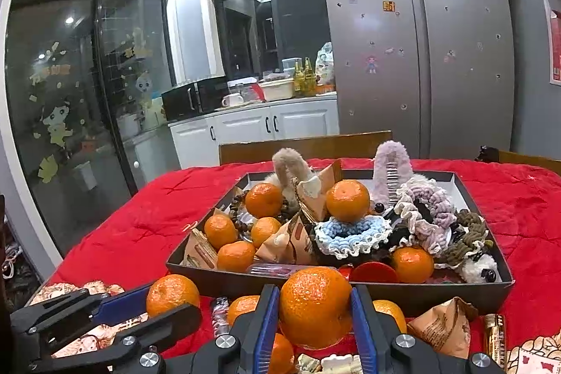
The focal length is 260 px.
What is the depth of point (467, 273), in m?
0.183
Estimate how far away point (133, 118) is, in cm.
143.8
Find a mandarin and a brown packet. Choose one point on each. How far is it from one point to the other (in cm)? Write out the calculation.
Mandarin: pixel (314, 317), depth ≈ 10.5 cm
Brown packet: pixel (443, 326), depth ≈ 15.0 cm
Difference across the image ≈ 9.1 cm
Depth difference = 15.0 - 10.5 = 4.5 cm
Total distance = sqrt(difference across the image^2 + depth difference^2) = sqrt(9.1^2 + 4.5^2) = 10.2 cm
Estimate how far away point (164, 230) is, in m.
0.348
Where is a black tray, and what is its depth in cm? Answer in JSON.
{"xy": [415, 298], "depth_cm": 17.8}
